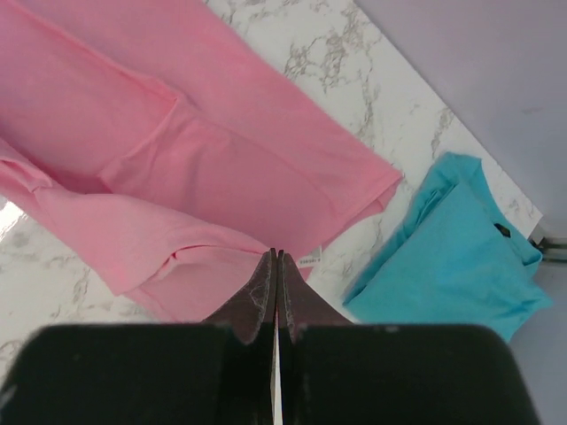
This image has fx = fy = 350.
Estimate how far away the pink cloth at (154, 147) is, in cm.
33.6
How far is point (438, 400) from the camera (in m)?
0.029
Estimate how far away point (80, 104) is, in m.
0.318
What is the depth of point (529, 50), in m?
0.313
